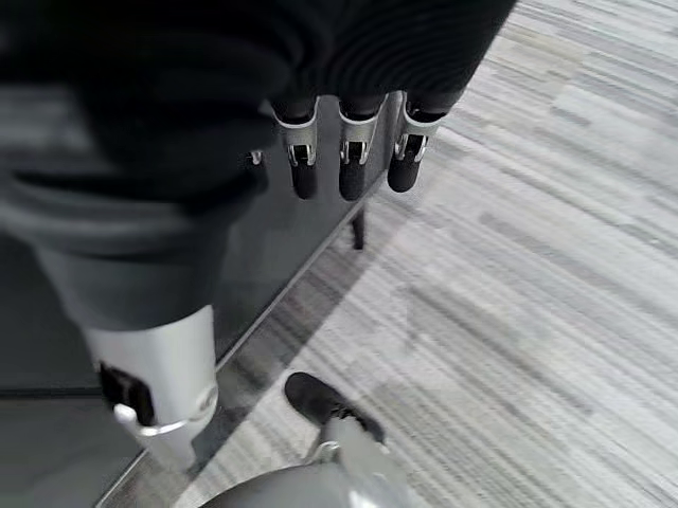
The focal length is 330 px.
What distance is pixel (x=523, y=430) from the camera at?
Somewhere near 502 millimetres.
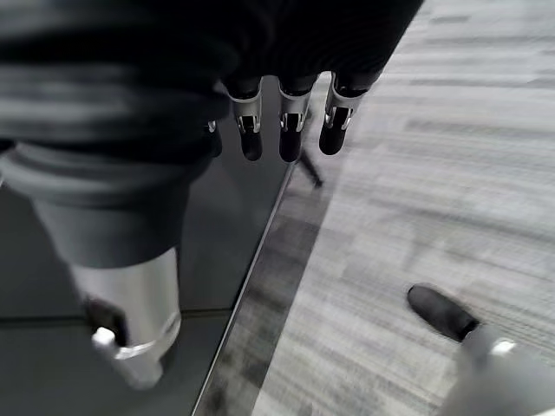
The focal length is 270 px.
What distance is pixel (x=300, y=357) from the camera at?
Somewhere near 602 millimetres.
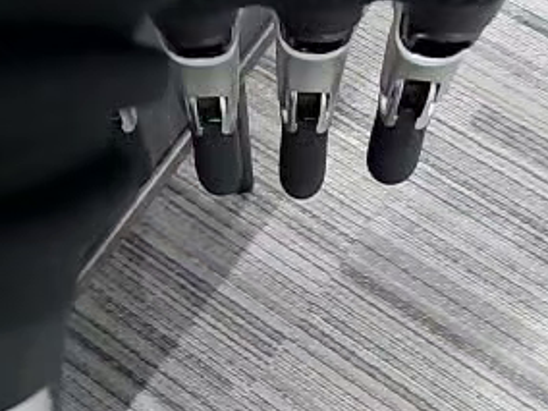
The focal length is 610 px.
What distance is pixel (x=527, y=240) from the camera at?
Somewhere near 573 millimetres.
